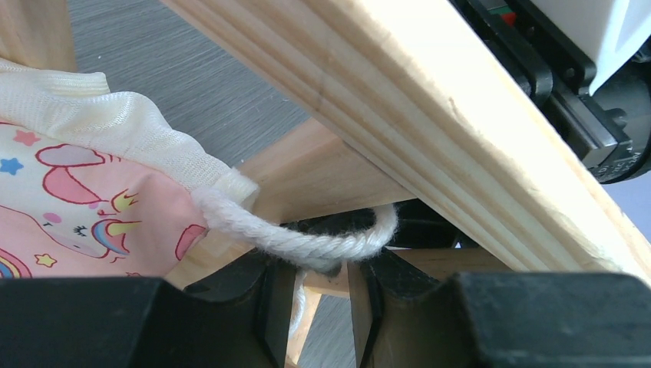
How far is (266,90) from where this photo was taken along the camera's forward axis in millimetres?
371

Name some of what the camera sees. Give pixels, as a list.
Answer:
- cushion (84,214)
- cream rope tie (307,244)
- rail (430,114)

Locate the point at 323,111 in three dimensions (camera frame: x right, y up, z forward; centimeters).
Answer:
(0.0, 1.6, 6.9)

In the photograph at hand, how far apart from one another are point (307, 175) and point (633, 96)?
0.11m

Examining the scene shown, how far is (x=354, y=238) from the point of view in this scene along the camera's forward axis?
10.3cm

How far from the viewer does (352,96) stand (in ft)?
0.20

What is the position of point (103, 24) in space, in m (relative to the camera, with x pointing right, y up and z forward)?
(-0.196, 0.143, 0.290)

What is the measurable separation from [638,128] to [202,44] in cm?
34.9

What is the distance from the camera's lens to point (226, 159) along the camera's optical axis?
333 millimetres

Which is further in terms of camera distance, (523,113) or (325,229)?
(325,229)

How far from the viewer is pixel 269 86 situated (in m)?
0.38

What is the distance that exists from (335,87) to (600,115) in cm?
7.5

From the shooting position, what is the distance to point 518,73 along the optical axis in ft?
0.28

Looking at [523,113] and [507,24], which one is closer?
[523,113]

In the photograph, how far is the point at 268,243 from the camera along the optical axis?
98 millimetres

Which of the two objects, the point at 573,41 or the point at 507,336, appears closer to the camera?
the point at 507,336

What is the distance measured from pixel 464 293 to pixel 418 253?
0.11 m

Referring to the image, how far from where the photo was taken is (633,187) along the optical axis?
0.52 meters
